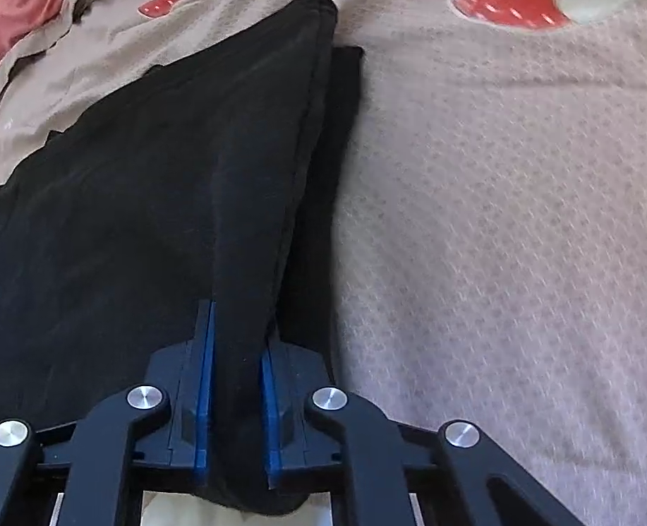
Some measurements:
Input: Could you estimate how far the spot at [250, 227] is from the camera in m? Just the number.
Output: 0.142
Input: How far is the spot at [441, 213] from me, looking through this camera in m? Just the number.
Output: 0.150
Input: Check whether the distance from the camera to the spot at [394, 82] is below 0.37 meters. Write 1 for yes and 0 for no.
Output: 1
